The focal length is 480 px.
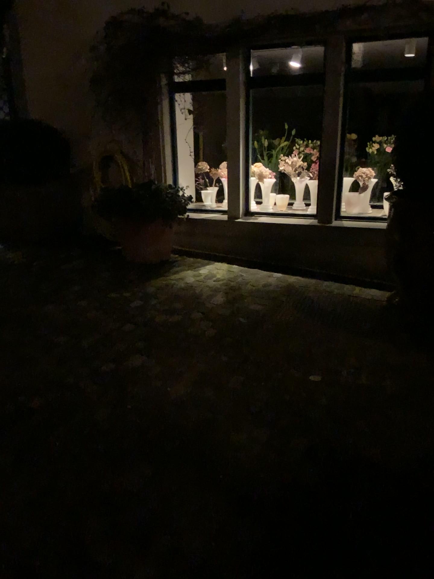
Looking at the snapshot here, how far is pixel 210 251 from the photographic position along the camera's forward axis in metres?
4.43

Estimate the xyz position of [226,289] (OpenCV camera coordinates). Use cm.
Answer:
(8, 5, 366)

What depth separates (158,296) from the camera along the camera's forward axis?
11.4 ft

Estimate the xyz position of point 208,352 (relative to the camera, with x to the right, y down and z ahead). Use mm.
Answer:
(-46, 393, 2707)

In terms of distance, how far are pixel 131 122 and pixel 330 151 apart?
1.76 meters

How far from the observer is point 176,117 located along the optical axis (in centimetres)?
397

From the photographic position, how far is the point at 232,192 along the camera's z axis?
14.2 ft

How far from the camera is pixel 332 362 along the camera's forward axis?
267cm

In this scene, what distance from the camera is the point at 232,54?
3912 mm

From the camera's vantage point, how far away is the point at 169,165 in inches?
177

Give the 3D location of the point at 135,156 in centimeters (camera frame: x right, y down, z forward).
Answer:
(-76, -120, 453)

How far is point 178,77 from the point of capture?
12.8 feet

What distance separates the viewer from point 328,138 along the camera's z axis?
386cm

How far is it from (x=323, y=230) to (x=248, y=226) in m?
0.66
